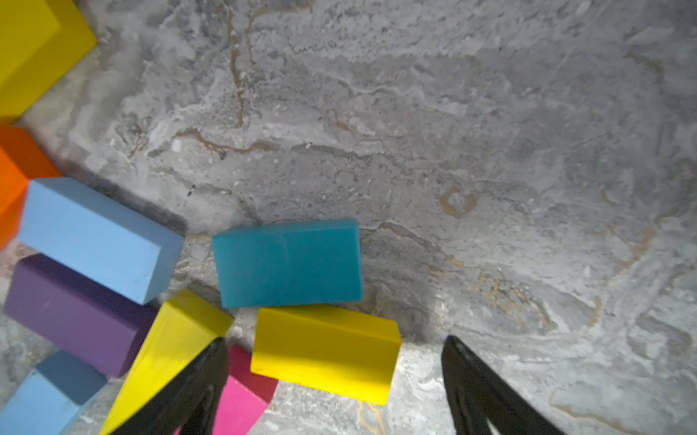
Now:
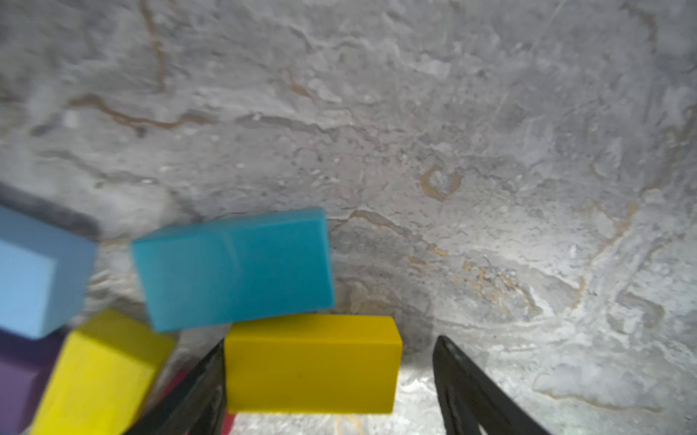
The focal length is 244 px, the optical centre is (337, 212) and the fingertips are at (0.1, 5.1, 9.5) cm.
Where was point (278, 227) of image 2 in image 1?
[320, 232]
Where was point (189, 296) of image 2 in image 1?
[250, 282]
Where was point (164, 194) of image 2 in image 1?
[235, 202]
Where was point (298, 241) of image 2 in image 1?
[335, 245]
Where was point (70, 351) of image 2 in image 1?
[162, 317]
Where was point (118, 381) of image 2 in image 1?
[192, 345]
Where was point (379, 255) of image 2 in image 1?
[402, 261]
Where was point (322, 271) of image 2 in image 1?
[354, 271]
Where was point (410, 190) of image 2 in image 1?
[430, 208]
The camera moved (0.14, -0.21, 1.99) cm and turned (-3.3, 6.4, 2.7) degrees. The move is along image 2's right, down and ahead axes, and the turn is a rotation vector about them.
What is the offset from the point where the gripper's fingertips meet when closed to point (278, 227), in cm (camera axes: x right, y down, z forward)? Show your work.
In image 1: (320, 232)
Lens distortion: small
Without the rotation = (320, 232) rotated by (3.3, -6.4, -2.7) degrees = (293, 220)
Parallax in x = 293 − 278 = 15 px
Pixels from centre = 293 − 337 = -44 px
Depth = (focal length × move right − pixels from centre × move ahead) / parallax = (244 × 0.14 − (-44) × 1.99) / 15 = (34.16 − (-87.56)) / 15 = 121.72 / 15 = 8.1 cm
Right of the camera = (x − centre x) × depth / focal length = (278 − 337) × 8.1 / 244 = -2.0 cm
Down from the camera = (y − centre y) × depth / focal length = (227 − 212) × 8.1 / 244 = 0.5 cm
From the fingertips = (right, down, depth) − fingertips = (-2.0, 0.5, 8.1) − (0.1, 5.1, 9.5) = (-2.1, -4.6, -1.4) cm
Would the fingertips close on that exact spot? no
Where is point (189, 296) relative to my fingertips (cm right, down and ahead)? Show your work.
In image 1: (250, 282)
Lens distortion: small
Without the rotation = (250, 282) rotated by (3.3, -6.4, -2.7) degrees = (223, 275)
Parallax in x = 223 − 189 = 34 px
Pixels from centre = 223 − 337 = -114 px
Depth = (focal length × move right − pixels from centre × move ahead) / parallax = (244 × 0.14 − (-114) × 1.99) / 34 = (34.16 − (-226.86)) / 34 = 261.02 / 34 = 7.7 cm
Right of the camera ≈ -4.6 cm
Down from the camera ≈ 2.5 cm
From the fingertips = (right, down, depth) − fingertips = (-4.6, 2.5, 7.7) − (0.1, 5.1, 9.5) = (-4.7, -2.6, -1.8) cm
Would the fingertips close on that exact spot? no
